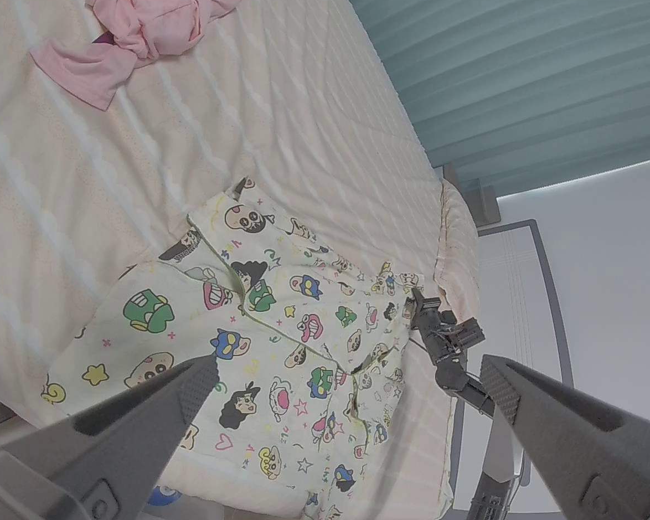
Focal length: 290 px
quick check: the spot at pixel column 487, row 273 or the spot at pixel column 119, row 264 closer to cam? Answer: The spot at pixel column 119, row 264
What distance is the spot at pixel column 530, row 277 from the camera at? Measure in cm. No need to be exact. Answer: Around 122 cm
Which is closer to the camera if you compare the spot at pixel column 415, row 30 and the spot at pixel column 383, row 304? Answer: The spot at pixel column 383, row 304
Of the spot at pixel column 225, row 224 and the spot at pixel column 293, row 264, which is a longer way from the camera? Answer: The spot at pixel column 293, row 264
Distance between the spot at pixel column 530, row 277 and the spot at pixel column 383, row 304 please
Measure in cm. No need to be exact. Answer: Around 105 cm
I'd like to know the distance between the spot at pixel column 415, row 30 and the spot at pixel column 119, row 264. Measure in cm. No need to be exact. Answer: Around 158 cm
